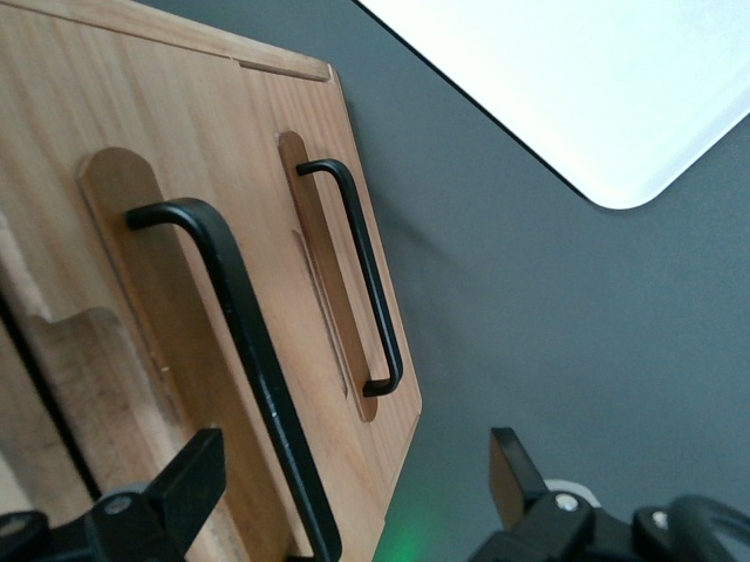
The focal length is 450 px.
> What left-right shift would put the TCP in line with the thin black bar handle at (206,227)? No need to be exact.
Left 5 centimeters.
